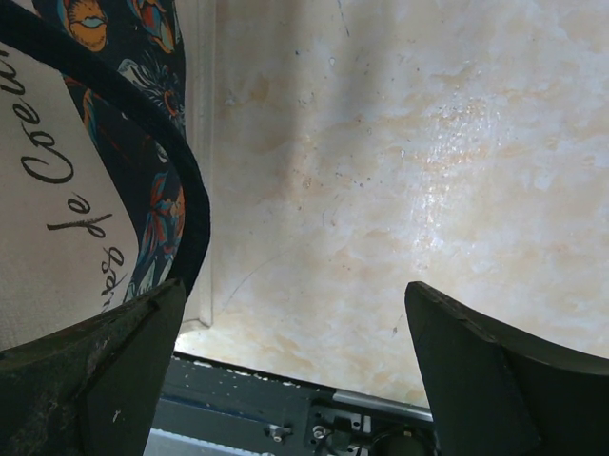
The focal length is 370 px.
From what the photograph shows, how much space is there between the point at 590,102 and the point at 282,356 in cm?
33.0

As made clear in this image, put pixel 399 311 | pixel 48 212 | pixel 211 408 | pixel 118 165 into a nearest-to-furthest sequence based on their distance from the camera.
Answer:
pixel 48 212, pixel 118 165, pixel 399 311, pixel 211 408

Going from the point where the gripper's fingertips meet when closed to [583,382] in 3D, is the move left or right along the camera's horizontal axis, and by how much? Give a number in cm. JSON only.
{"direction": "right", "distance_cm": 4.7}

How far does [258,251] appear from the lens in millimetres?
334

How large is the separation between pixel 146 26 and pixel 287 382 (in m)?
0.34

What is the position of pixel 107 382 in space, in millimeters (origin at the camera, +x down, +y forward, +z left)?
(36, 88, 47)

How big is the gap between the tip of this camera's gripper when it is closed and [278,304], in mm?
211

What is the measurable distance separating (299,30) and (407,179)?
0.13 m

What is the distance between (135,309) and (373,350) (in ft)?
0.95

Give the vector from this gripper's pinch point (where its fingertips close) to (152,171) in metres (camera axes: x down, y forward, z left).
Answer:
(-0.052, 0.050, 0.077)

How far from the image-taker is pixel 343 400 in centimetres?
38.4

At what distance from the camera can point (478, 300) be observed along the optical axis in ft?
1.04

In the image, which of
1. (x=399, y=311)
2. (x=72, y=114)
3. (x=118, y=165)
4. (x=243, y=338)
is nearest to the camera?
(x=72, y=114)

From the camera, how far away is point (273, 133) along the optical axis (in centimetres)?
29.1

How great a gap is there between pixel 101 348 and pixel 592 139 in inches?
12.36

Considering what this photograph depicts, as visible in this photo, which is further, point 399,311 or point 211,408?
point 211,408

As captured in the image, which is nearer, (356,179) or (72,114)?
(72,114)

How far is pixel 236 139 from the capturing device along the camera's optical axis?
11.72 inches

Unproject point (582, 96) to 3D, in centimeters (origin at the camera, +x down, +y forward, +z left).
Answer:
(-9.0, 24.7, -18.7)

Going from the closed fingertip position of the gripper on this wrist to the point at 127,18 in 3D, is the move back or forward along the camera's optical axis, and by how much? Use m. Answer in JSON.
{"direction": "forward", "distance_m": 0.039}

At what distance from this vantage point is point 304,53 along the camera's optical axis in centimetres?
26.5

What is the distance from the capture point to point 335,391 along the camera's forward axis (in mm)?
384

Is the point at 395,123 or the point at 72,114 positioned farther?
the point at 395,123

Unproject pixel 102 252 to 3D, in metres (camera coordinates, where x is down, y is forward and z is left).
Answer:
(0.008, 0.147, 0.080)

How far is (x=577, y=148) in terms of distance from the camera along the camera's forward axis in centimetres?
26.0

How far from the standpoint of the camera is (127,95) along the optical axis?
13.4cm

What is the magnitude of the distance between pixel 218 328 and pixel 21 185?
0.28 metres
